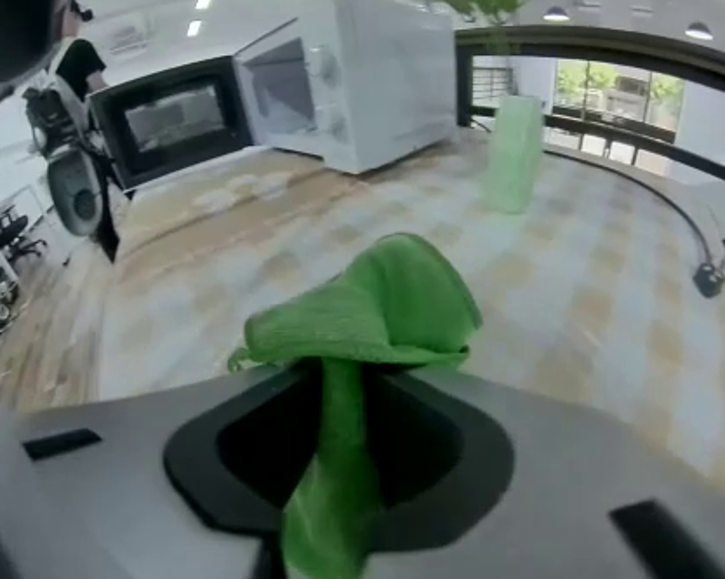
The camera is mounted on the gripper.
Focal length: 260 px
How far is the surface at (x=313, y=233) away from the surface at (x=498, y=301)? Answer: 7.2 inches
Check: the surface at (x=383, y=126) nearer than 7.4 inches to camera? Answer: No
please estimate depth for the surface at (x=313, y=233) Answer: 10.4 inches
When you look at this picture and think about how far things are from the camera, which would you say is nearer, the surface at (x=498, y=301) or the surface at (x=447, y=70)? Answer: The surface at (x=498, y=301)
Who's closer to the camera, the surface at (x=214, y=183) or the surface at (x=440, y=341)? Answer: The surface at (x=440, y=341)
